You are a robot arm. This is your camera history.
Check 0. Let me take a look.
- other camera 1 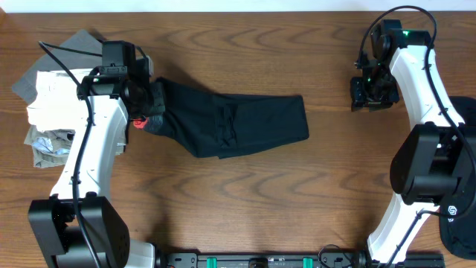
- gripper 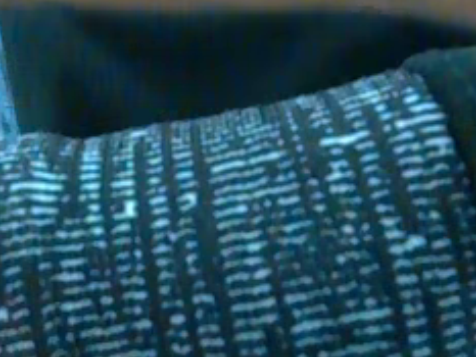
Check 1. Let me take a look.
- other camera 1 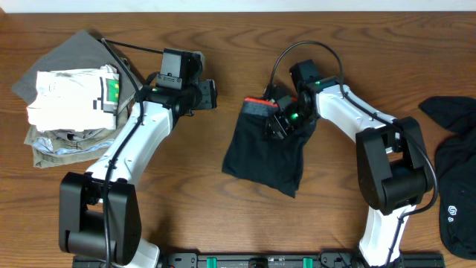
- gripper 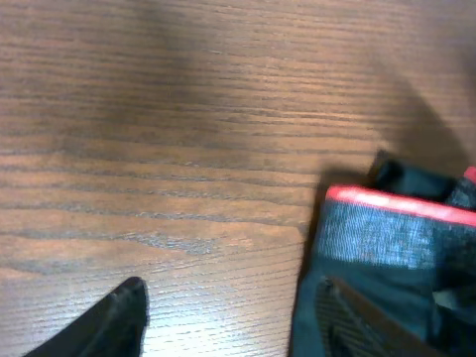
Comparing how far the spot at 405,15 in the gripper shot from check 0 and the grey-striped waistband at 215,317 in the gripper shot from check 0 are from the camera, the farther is the spot at 405,15 in the gripper shot from check 0.
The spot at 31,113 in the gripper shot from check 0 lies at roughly 21 cm from the camera.
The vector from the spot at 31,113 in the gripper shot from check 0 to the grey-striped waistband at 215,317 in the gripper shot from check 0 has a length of 17 cm.
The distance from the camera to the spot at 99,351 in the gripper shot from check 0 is 6 cm.
